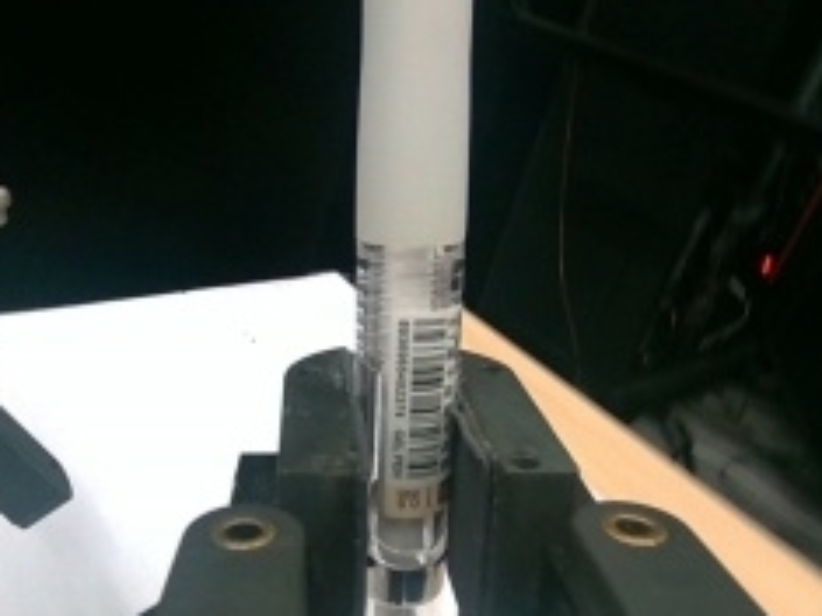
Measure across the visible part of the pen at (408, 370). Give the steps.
Physical size ≈ 1.2 cm
Endpoints: (355, 369), (457, 372)
Size in pixels = √((457 - 355)² + (372 - 369)²) = 102 px
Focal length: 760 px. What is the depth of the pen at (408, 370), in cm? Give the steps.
Distance = focal length × physical size / size in pixels = 760 × 1.2 / 102 = 8.9 cm
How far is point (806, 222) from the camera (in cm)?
203.7
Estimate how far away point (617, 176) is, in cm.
164.7
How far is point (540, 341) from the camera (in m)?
1.86
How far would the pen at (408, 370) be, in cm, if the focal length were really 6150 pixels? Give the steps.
Distance = focal length × physical size / size in pixels = 6150 × 1.2 / 102 = 72.4 cm
